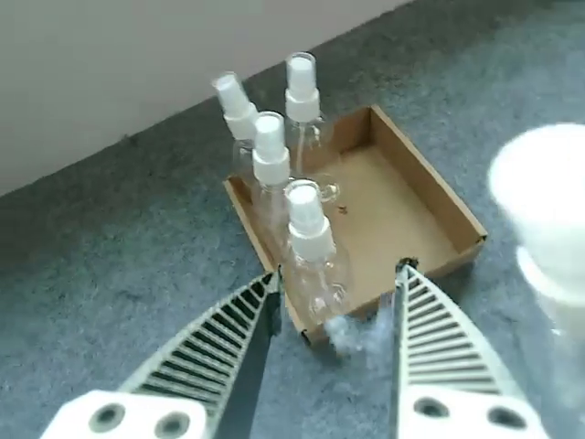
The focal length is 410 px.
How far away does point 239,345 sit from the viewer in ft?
0.336

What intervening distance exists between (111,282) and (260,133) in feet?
0.749

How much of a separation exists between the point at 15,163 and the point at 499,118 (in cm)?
48.6

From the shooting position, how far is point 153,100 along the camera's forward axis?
447mm

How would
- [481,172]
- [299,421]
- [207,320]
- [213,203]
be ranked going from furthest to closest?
[213,203], [481,172], [299,421], [207,320]

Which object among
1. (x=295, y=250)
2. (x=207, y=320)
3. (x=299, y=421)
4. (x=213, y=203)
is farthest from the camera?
(x=213, y=203)

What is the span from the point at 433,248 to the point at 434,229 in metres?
0.017

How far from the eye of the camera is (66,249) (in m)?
0.405

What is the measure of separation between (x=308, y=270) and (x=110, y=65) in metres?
0.302

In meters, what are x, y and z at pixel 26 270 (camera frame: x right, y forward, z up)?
(-0.258, 0.402, -0.050)

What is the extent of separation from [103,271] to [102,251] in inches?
0.87

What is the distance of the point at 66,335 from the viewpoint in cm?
35.9

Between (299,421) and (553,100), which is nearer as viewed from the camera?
(299,421)

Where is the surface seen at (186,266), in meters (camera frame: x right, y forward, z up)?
(-0.094, 0.370, -0.043)

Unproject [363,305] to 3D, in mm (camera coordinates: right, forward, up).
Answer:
(49, 285, -60)

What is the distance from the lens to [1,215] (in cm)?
44.3

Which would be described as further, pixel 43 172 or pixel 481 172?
pixel 43 172

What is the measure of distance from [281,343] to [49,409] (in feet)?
0.635

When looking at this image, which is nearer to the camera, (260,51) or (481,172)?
(481,172)

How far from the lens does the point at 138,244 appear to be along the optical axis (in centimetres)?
39.2

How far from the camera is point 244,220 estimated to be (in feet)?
1.094

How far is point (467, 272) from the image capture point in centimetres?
31.9

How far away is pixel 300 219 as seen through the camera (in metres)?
0.213
